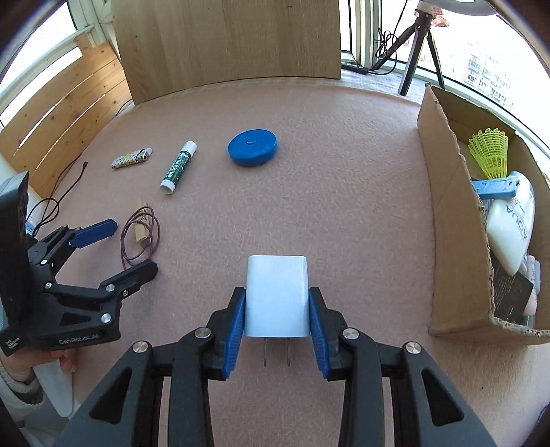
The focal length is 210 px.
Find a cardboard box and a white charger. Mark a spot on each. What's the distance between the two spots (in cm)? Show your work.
Cardboard box: at (447, 206), depth: about 11.6 cm
White charger: at (277, 296), depth: about 10.7 cm
Offset in the image plane: about 13.5 cm
Depth offset = 11.6 - 10.7 = 0.9 cm
Distance = sqrt(offset in the image plane^2 + depth offset^2) = sqrt(13.5^2 + 0.9^2) = 13.5 cm
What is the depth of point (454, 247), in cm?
10.0
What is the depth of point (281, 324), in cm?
10.1
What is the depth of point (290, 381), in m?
0.109
